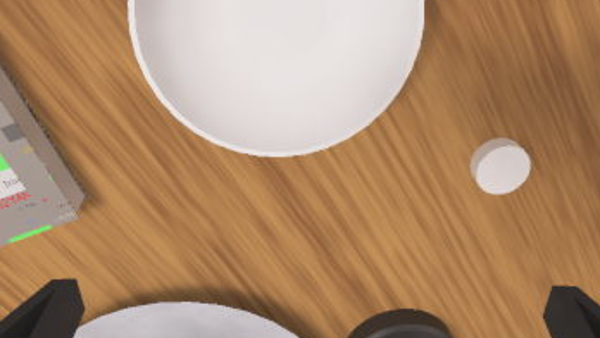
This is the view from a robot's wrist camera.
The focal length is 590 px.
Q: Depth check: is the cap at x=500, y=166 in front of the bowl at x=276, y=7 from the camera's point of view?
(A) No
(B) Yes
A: A
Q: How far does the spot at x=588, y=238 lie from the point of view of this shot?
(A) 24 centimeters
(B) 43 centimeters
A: B
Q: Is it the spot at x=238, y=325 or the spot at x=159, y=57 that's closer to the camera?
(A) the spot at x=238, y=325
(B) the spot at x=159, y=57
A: B
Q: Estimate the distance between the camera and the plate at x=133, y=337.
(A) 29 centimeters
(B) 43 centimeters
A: B
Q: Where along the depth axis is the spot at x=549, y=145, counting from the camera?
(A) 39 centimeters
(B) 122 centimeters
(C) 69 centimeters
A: A
